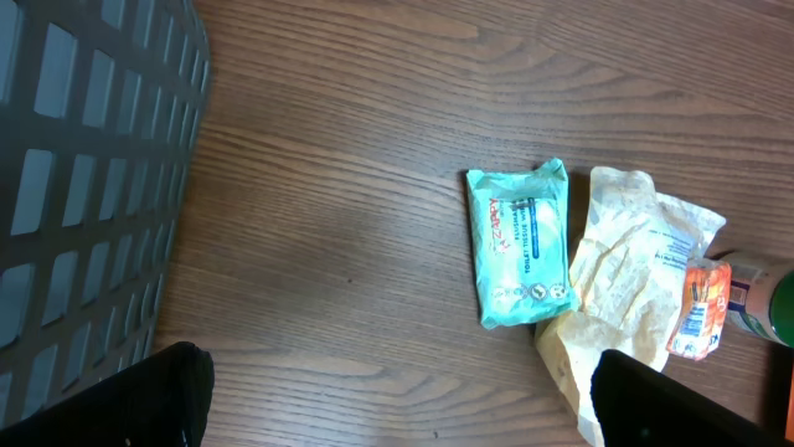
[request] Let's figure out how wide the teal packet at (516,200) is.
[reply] 2.7 in
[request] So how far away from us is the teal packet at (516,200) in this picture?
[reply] 12.0 in
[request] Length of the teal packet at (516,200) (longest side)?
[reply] 4.7 in
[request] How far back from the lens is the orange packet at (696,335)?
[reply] 12.2 in
